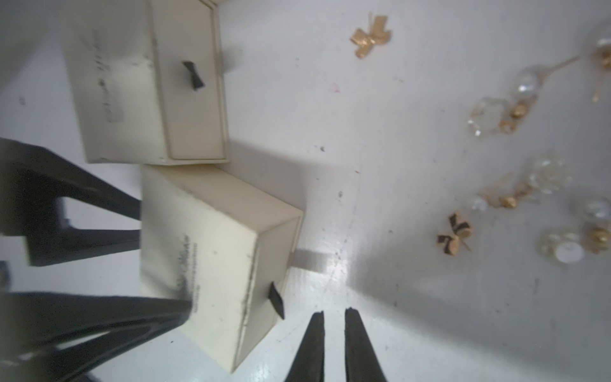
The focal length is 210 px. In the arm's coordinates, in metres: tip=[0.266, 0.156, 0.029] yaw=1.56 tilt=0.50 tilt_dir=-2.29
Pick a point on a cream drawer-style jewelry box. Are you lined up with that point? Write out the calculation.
Cream drawer-style jewelry box: pixel (143, 48)
Going straight down, the gripper lands at: (337, 295)
Offset right in the image: about -0.082 m
Offset up in the image: about 0.110 m
Image right, in the arm's axes = (cos(yaw), sin(yaw)) = (cos(1.56), sin(1.56)) = (0.011, 1.000)
Image up, in the arm's axes = (-sin(yaw), cos(yaw)) = (-1.000, 0.011)
Move = offset right * image right + offset up * image up = -0.082 * (0.011, 1.000) + 0.110 * (-1.000, 0.011) = (-0.111, -0.081) m
Goal = tip + move = (0.266, 0.156) + (-0.111, -0.081) = (0.155, 0.075) m
Distance to move = sqrt((-0.111)^2 + (-0.081)^2) = 0.137 m
Lined up (within 0.02 m)? 0.137 >= 0.02, so no
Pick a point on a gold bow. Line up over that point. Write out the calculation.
Gold bow: pixel (378, 36)
Going straight down, the gripper lands at: (337, 295)
Offset right in the image: about 0.016 m
Offset up in the image: about 0.112 m
Image right, in the arm's axes = (cos(yaw), sin(yaw)) = (cos(1.56), sin(1.56)) = (0.011, 1.000)
Image up, in the arm's axes = (-sin(yaw), cos(yaw)) = (-1.000, 0.011)
Move = offset right * image right + offset up * image up = 0.016 * (0.011, 1.000) + 0.112 * (-1.000, 0.011) = (-0.112, 0.017) m
Goal = tip + move = (0.266, 0.156) + (-0.112, 0.017) = (0.154, 0.173) m
Distance to move = sqrt((-0.112)^2 + 0.017^2) = 0.113 m
Lined up before the move (within 0.02 m)? 0.113 >= 0.02, so no
